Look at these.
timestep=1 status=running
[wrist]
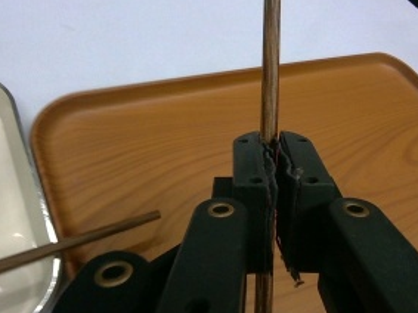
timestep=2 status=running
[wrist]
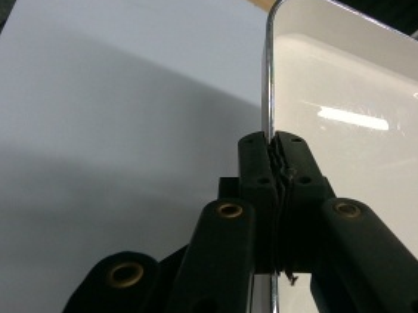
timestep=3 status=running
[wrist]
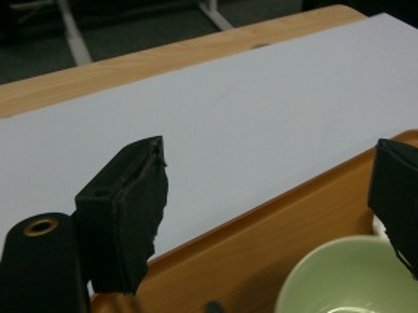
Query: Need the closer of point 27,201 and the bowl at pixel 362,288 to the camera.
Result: bowl at pixel 362,288
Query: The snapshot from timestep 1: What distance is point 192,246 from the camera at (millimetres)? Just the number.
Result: 62
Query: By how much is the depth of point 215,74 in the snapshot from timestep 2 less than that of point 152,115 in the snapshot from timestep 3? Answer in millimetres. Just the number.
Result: 98
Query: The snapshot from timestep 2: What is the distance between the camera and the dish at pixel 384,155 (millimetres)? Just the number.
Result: 187
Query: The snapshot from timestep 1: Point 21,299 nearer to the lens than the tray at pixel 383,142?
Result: Yes.
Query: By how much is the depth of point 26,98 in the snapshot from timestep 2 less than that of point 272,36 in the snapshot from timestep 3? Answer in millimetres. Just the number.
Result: 341
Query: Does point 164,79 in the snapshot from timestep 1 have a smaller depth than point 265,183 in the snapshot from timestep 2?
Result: No.
